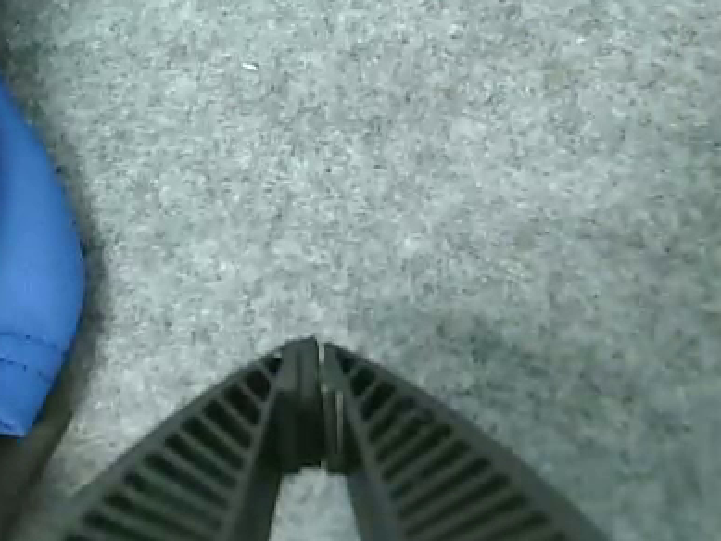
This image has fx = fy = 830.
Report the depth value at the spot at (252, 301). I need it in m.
0.171 m
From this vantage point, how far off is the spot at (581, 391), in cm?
15.8 cm
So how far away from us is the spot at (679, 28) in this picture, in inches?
7.0 in
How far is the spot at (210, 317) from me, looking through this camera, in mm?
171 mm
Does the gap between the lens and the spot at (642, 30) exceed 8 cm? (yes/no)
yes
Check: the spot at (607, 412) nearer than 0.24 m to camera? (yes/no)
yes
